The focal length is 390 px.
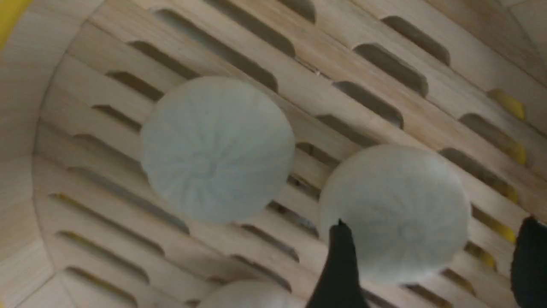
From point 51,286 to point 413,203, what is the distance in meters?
0.14

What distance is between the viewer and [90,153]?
14.8cm

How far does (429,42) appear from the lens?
0.13m

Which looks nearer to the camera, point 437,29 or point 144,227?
point 437,29

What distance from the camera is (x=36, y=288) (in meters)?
0.15

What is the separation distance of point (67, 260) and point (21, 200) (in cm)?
3.0

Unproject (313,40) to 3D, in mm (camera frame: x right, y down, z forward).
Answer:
(11, -41, 134)

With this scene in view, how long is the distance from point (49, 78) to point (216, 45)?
6.0 cm

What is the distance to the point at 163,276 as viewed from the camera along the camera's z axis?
0.515 ft

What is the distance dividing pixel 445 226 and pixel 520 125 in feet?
0.15

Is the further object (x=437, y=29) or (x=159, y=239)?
(x=159, y=239)

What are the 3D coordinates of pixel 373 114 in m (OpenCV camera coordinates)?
(0.033, -0.017, 0.139)

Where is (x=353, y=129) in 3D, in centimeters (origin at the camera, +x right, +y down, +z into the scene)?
(2.6, -1.1, 13.9)

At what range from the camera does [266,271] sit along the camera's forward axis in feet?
0.51

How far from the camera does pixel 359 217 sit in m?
0.12

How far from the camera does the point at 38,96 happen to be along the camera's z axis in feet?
0.45

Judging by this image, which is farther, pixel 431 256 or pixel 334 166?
pixel 334 166

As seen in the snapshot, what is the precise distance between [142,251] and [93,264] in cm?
2.1

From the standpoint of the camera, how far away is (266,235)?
0.15 metres

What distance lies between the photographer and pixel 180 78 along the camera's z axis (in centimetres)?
13.8

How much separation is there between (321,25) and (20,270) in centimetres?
14.2
